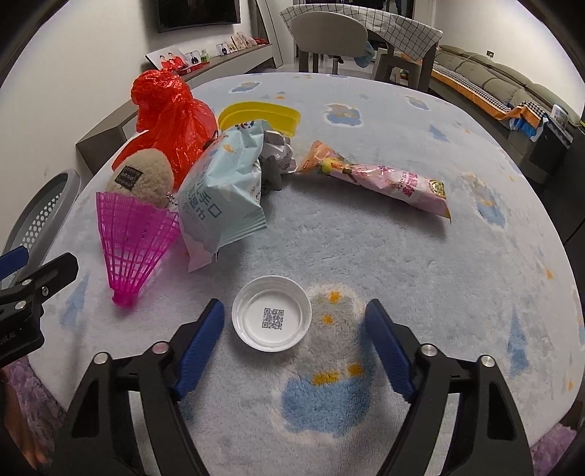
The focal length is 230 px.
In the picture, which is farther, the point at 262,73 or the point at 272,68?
the point at 272,68

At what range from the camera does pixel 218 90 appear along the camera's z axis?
36.1 cm

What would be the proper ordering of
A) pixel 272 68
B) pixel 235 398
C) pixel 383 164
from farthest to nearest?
pixel 272 68, pixel 383 164, pixel 235 398

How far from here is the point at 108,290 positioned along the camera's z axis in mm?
124

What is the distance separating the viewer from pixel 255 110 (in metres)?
0.153

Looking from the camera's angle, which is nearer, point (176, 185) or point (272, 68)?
point (176, 185)

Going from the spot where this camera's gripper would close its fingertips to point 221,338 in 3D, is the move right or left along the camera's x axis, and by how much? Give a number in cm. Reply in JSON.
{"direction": "left", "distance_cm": 4.1}

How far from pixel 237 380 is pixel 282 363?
2.5cm

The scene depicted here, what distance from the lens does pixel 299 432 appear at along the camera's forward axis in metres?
0.083

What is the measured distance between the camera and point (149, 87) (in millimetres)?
131

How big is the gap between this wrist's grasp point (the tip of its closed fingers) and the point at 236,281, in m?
0.040

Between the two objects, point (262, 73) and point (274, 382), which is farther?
point (262, 73)

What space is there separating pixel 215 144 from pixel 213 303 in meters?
0.097

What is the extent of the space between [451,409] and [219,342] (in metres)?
0.140

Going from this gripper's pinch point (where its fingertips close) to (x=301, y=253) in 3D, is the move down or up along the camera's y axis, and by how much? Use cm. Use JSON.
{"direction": "up", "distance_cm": 3.4}

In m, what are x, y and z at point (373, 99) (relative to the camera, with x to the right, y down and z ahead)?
(0.143, -0.271, 0.320)

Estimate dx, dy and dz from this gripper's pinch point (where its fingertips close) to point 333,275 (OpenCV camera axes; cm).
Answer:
(2.3, -2.1, 0.3)

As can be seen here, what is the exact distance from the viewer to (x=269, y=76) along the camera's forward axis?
41.1 centimetres

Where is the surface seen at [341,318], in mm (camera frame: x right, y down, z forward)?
(26, 38, 118)

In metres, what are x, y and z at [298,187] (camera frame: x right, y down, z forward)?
(0.004, -0.050, 0.176)

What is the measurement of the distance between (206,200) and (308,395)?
11.0 centimetres

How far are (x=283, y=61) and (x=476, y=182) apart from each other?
11.643 feet

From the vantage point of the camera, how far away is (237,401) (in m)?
0.092

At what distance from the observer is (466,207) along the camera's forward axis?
0.167m

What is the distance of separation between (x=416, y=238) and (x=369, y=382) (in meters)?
0.105

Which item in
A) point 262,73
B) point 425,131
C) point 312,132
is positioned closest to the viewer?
point 312,132

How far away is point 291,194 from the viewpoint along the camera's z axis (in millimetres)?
172
